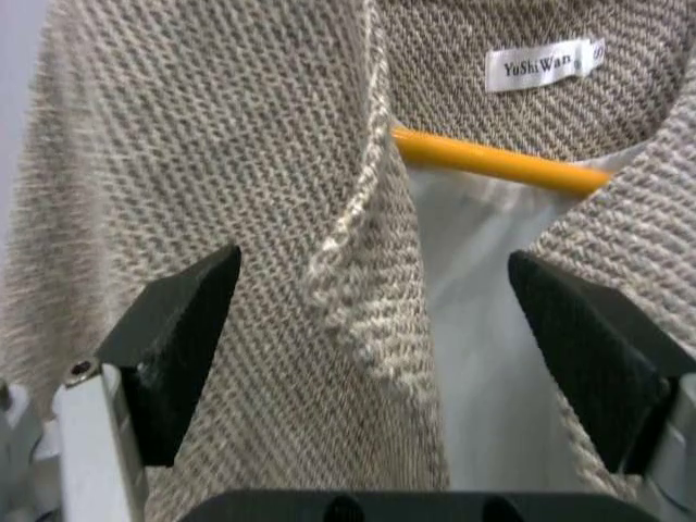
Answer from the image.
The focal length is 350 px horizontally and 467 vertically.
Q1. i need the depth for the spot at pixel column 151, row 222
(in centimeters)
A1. Looks like 13 cm.

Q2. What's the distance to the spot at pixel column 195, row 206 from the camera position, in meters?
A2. 0.13 m from the camera.

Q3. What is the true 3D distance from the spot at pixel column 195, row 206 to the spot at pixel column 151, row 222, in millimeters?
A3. About 17 mm apart.

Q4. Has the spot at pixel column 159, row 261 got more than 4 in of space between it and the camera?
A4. Yep

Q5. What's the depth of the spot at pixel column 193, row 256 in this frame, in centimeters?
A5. Somewhere near 13 cm.

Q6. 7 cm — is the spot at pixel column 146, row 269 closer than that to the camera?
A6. Nope

